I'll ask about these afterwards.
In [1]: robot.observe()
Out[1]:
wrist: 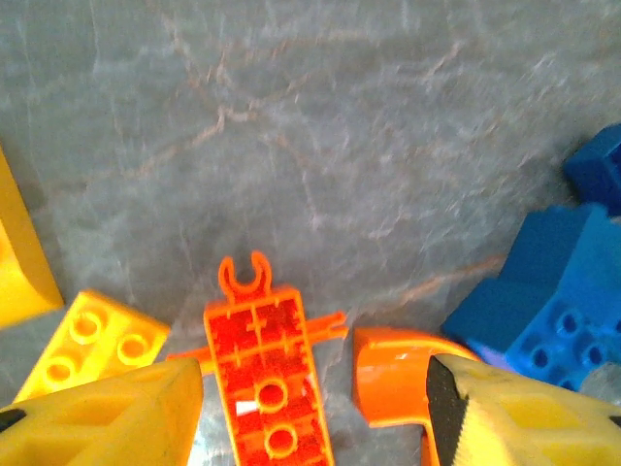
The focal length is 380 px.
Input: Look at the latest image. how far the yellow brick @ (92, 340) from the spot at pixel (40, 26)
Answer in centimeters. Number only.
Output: 10.8
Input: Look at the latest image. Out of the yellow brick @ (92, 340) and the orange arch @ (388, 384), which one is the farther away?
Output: orange arch
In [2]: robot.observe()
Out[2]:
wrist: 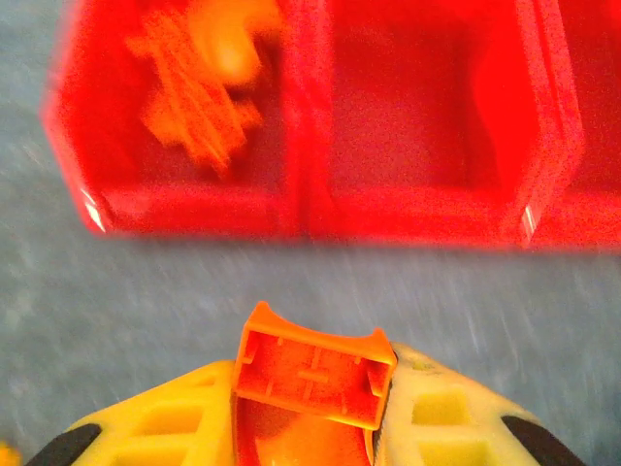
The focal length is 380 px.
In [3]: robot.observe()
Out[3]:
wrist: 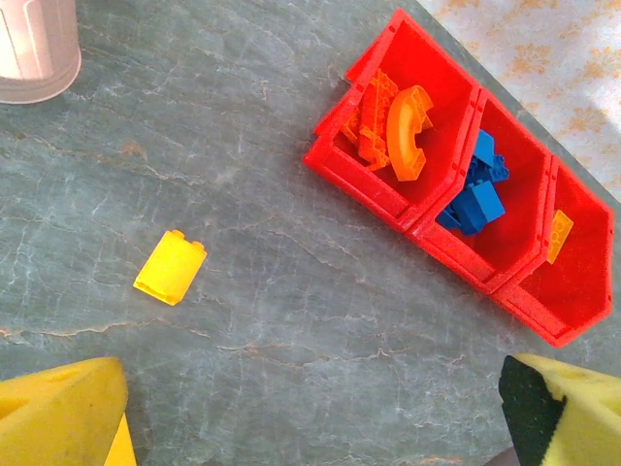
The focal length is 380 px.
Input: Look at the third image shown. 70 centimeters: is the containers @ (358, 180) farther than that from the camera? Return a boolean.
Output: false
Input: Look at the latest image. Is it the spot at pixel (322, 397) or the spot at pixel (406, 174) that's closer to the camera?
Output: spot at pixel (322, 397)
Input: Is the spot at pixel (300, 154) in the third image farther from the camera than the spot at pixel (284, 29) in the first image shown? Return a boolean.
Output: true
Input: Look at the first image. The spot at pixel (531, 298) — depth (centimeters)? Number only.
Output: 13.9
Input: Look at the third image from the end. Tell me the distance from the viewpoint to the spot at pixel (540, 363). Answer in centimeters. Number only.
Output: 12.8
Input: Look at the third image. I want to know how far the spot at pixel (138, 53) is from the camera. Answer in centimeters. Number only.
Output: 31.7
